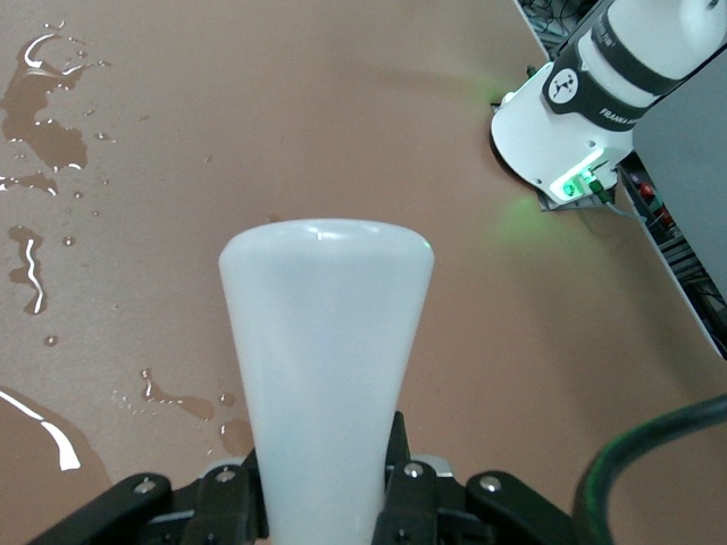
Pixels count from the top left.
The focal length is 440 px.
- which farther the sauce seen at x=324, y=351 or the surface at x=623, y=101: The surface at x=623, y=101
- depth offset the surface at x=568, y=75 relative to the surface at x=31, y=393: 20.5 cm
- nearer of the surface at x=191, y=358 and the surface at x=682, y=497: The surface at x=191, y=358
